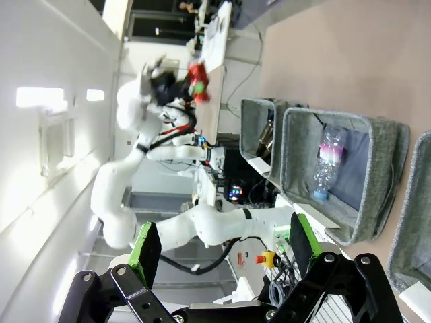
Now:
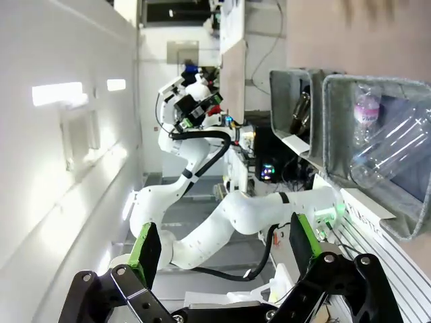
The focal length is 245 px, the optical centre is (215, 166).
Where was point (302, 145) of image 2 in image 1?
[265, 167]
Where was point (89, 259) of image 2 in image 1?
[55, 266]
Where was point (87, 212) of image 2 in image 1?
[57, 218]
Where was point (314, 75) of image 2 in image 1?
[279, 106]
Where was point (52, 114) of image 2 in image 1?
[33, 117]
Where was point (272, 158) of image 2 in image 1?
[240, 180]
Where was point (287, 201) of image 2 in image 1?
[250, 217]
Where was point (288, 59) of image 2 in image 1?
[261, 88]
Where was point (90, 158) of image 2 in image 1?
[64, 165]
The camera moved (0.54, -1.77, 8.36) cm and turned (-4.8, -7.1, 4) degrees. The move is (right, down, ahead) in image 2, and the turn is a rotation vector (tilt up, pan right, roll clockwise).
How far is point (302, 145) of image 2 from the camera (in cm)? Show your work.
In image 1: (265, 167)
Lens distortion: small
With the camera's turn undone = (265, 167) rotated by (4.8, 7.1, -4) degrees = (297, 141)
Disparity in x = 297 - 302 = -5 px, too small to triangulate
Depth ≈ 65.7 cm
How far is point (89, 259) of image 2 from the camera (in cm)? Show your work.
In image 1: (55, 266)
Lens distortion: too large to triangulate
Depth ≈ 261.7 cm
